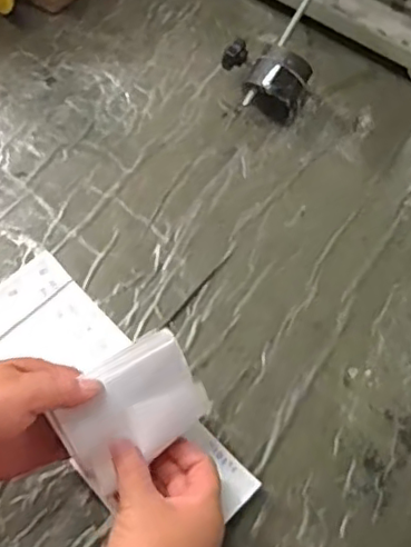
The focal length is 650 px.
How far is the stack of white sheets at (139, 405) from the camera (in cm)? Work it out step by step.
Edges: (69, 458), (186, 359)
True size: about 10.5 cm
Size in the image = sqrt((186 - 69)^2 + (458 - 359)^2) = 153 px
Distance = focal length * true size / size in the image = 650 * 10.5 / 153 = 44.6 cm
